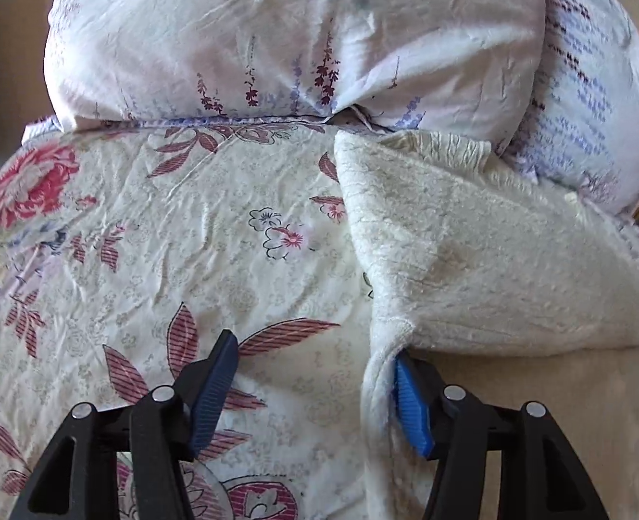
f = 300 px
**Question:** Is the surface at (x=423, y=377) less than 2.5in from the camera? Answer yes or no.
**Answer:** no

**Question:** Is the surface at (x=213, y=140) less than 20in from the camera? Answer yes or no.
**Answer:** yes

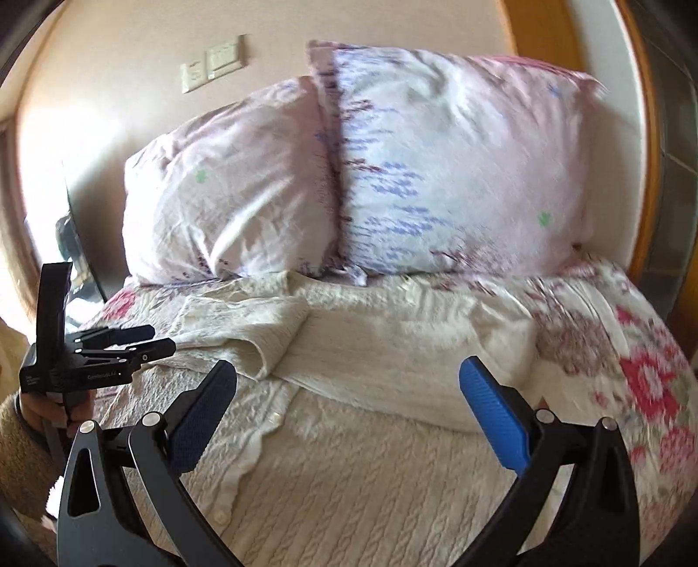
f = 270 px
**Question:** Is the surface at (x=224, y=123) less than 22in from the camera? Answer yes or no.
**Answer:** yes

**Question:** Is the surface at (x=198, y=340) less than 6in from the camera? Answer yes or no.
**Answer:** no

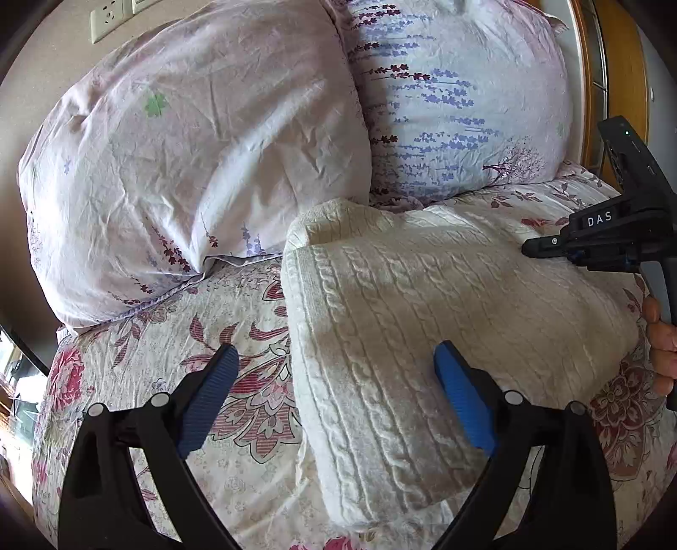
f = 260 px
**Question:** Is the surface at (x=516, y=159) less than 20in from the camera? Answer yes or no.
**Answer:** yes

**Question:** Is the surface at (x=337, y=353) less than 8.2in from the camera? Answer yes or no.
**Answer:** yes

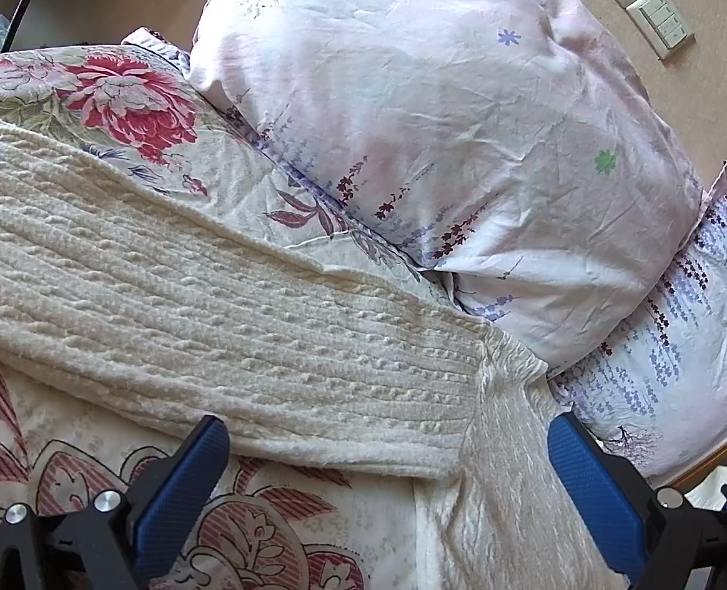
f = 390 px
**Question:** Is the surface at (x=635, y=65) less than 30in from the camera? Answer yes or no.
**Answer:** yes

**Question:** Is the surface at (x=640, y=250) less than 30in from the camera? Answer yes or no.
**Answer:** yes

